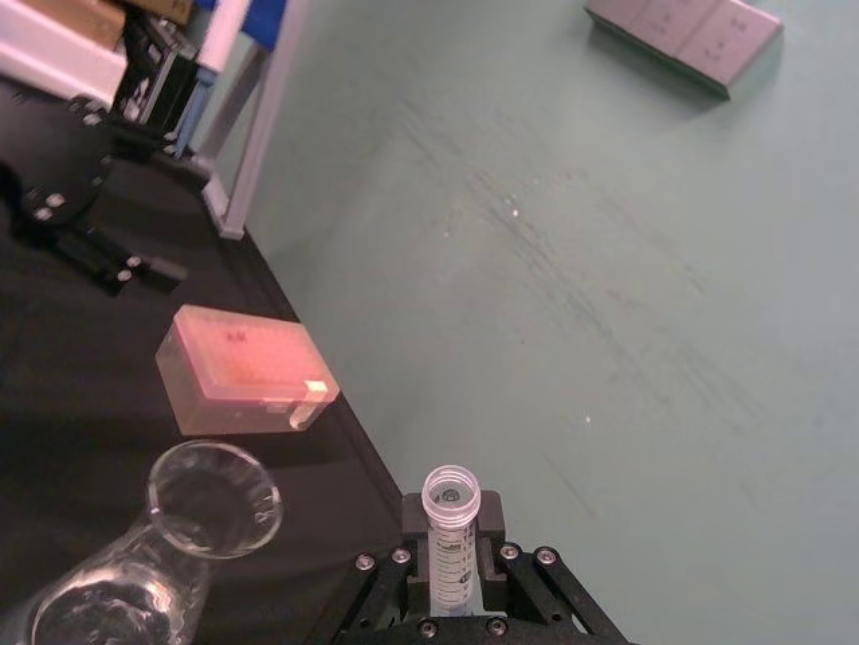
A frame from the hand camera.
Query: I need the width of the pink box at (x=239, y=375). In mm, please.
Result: 127 mm
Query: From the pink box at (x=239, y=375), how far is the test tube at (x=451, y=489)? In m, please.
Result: 0.268 m
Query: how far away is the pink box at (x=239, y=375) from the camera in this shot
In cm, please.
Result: 37.6 cm
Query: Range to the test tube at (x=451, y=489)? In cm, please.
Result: 14.8 cm
